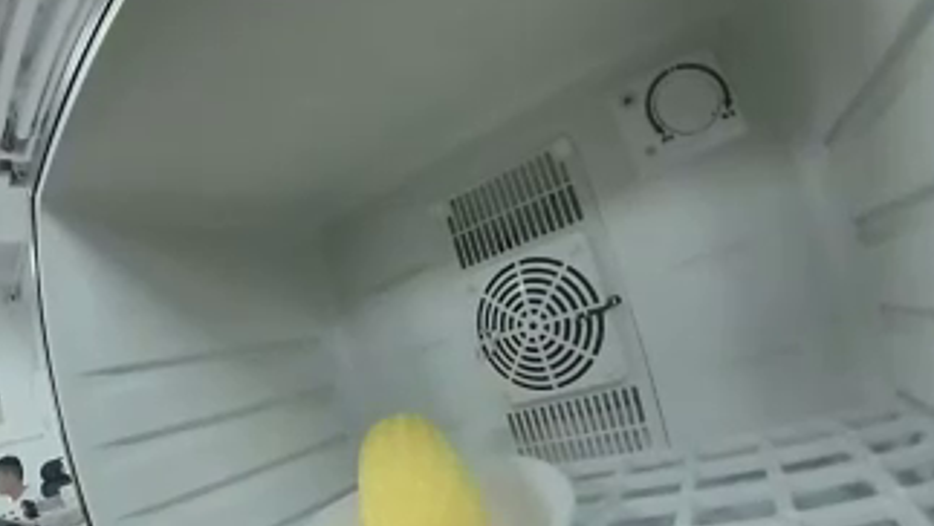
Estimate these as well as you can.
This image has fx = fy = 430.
Let's figure out how wide the round fan grille is. No need to be exact. Answer: Around 0.08m across.
Find the distance between the round fan grille and the camera. No need to be exact. Answer: Maybe 0.26m.
